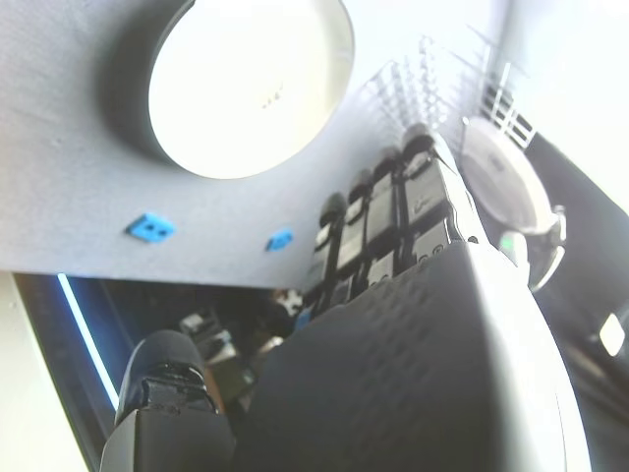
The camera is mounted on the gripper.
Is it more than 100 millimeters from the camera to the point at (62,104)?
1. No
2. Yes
2
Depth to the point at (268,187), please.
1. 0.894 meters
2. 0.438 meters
2
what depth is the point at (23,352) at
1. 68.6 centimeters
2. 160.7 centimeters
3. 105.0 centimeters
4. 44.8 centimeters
4
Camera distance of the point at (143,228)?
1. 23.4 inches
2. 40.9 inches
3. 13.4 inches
3
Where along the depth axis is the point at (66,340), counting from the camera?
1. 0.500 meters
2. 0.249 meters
1
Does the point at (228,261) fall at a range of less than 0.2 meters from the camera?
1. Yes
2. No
2
